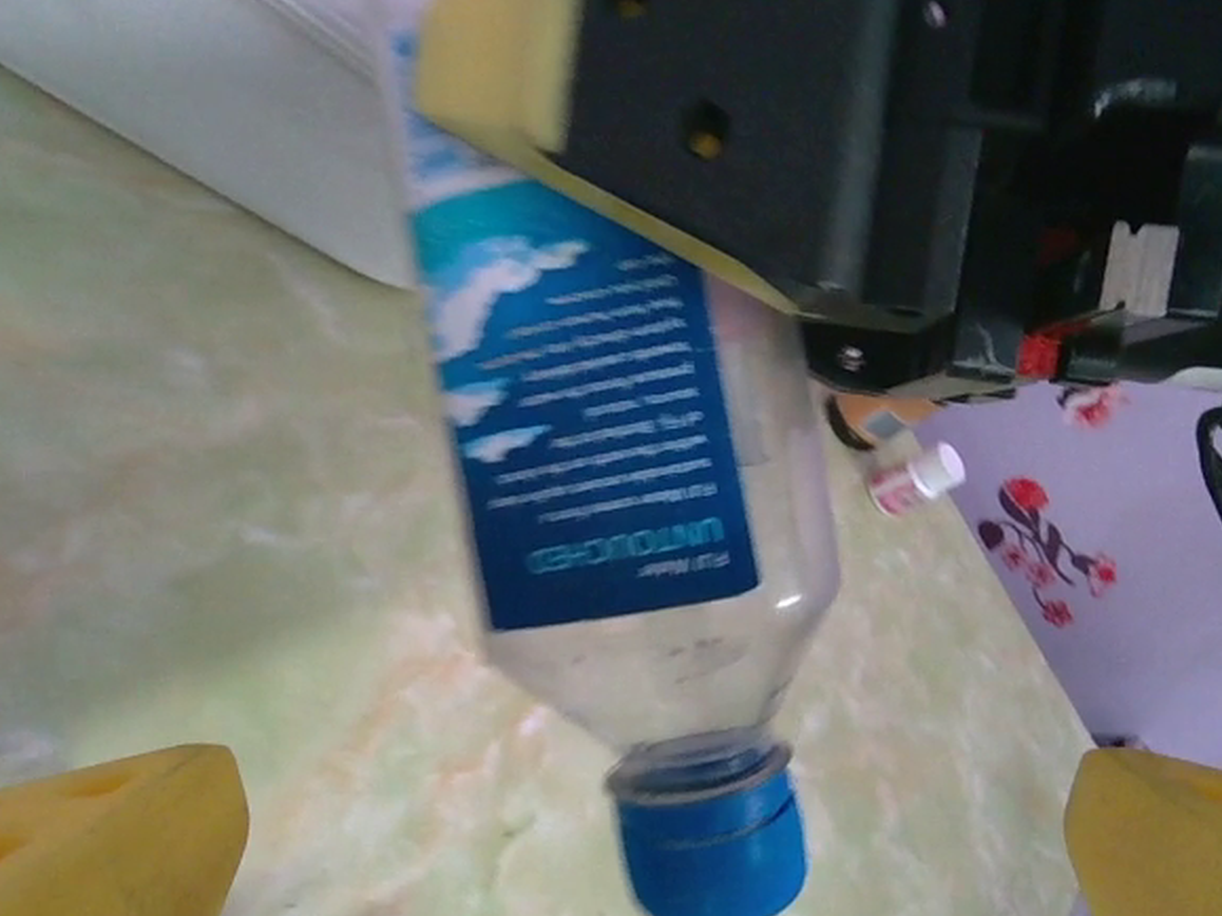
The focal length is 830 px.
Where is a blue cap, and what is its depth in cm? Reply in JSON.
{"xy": [708, 834], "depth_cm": 12.3}
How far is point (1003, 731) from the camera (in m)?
0.486
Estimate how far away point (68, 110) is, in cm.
27.7
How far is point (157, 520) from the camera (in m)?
0.239
